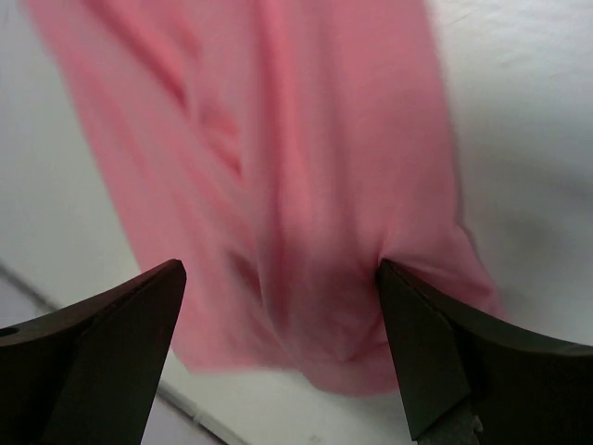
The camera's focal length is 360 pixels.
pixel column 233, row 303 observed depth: 19cm
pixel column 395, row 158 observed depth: 13cm
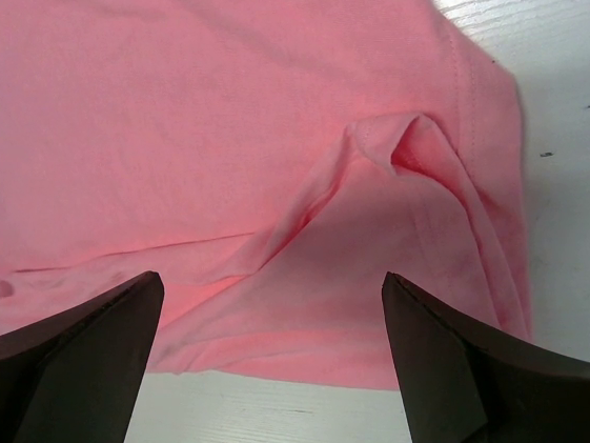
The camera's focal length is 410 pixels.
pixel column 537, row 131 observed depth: 16cm
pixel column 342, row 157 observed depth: 20cm
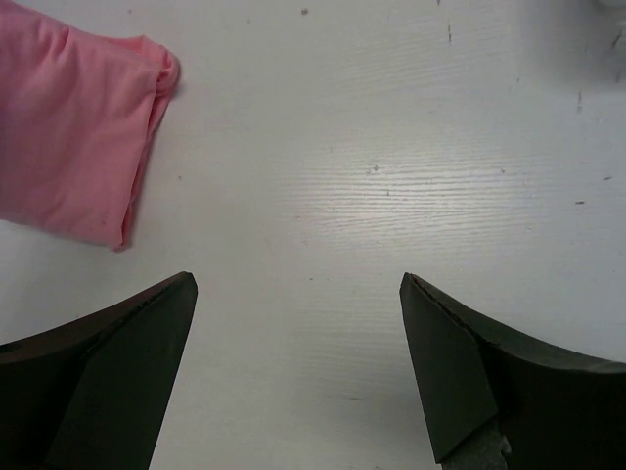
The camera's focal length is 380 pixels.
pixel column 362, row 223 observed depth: 30cm
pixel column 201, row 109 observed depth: 36cm
